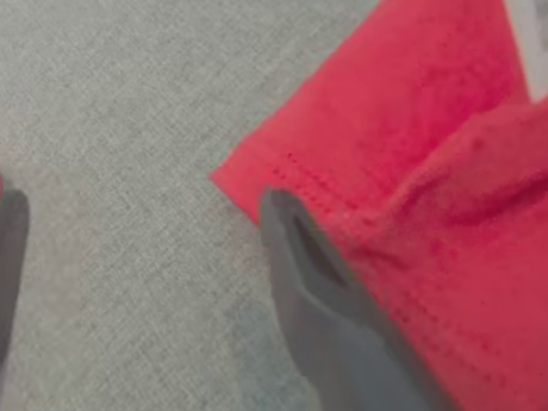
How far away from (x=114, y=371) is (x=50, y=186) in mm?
69

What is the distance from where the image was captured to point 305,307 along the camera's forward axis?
84mm

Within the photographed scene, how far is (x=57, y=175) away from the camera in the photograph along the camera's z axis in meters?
0.198

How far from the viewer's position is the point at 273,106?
0.171 metres

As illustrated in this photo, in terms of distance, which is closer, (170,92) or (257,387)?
(257,387)

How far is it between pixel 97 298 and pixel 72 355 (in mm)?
18

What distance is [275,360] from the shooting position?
15.2 cm

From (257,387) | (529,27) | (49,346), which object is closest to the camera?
(529,27)

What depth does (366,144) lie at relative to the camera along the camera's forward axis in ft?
0.463

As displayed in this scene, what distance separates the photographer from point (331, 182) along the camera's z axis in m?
0.142

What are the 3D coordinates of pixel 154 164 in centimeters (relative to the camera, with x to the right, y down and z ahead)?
(-3.7, -1.2, 18.2)

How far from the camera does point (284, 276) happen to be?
0.301ft

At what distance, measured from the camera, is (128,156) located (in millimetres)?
187

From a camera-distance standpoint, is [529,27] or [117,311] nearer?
[529,27]

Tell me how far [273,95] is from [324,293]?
0.099 m

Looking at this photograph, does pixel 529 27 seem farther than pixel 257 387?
No

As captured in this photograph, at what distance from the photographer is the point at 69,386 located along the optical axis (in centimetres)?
17.1

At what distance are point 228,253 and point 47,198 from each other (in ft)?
0.248

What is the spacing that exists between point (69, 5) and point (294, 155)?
144 millimetres

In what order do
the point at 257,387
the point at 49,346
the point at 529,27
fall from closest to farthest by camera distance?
1. the point at 529,27
2. the point at 257,387
3. the point at 49,346

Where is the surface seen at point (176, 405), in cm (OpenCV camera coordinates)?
(-2.5, 5.2, 15.8)

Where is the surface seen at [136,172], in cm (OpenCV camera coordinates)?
(-4.3, -1.0, 18.4)
